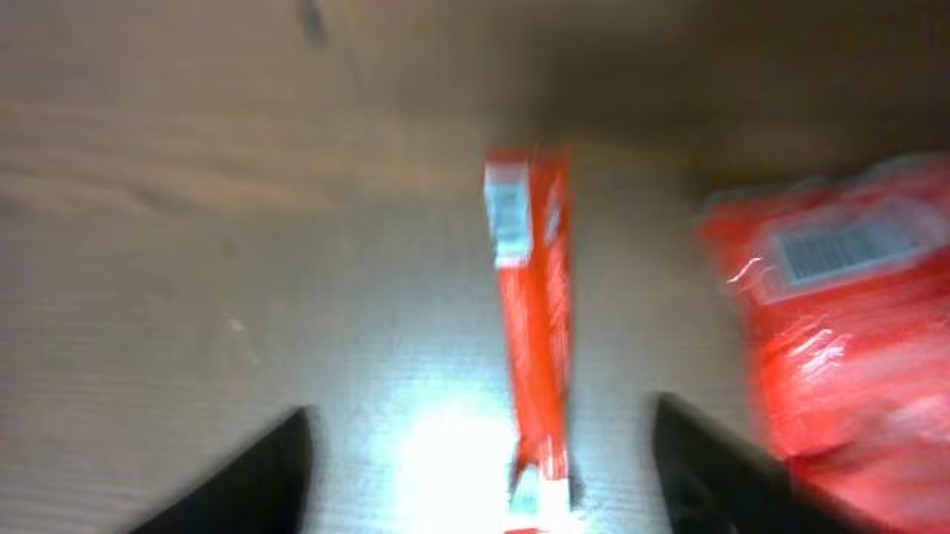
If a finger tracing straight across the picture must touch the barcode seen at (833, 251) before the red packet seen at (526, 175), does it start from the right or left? right
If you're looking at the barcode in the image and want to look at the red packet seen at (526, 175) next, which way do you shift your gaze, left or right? left
